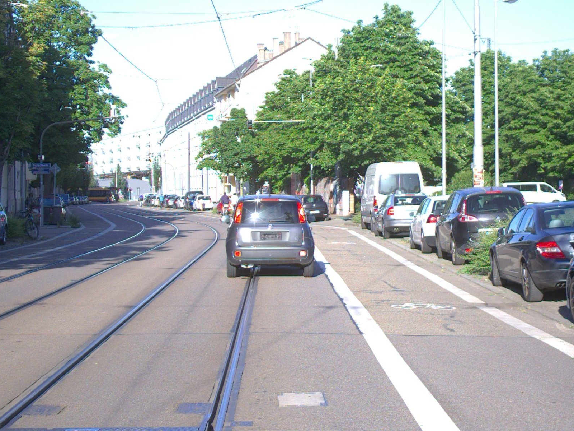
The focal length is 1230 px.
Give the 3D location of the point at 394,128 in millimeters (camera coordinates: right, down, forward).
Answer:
(4792, -3835, 54786)

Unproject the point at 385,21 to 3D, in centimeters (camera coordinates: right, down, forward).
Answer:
(549, -1078, 6876)

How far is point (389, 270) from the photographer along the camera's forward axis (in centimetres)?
2545

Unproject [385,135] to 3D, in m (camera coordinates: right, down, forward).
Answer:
(4.18, -3.36, 52.25)

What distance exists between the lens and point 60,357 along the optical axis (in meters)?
11.8

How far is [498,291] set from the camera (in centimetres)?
2055

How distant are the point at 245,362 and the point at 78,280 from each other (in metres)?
11.7

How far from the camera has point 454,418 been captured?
877 centimetres

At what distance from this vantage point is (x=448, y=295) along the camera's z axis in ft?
64.7

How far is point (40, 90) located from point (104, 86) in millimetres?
31407

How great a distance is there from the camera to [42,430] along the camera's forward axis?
8243 mm

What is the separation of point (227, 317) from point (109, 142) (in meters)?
62.9

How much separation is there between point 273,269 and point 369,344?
9.35 m

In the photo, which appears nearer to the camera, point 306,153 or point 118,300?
point 118,300

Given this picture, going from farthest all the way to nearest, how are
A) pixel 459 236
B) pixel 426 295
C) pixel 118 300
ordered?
pixel 459 236
pixel 426 295
pixel 118 300

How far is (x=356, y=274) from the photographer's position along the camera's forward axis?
79.2ft

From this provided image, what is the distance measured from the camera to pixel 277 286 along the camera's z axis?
2060cm

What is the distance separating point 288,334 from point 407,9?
57.0 meters

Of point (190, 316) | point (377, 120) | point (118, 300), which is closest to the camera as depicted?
point (190, 316)

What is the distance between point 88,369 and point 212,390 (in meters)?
1.90

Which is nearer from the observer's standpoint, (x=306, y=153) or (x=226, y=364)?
(x=226, y=364)

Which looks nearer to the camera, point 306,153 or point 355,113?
point 355,113

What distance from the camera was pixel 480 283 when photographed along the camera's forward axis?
22137mm
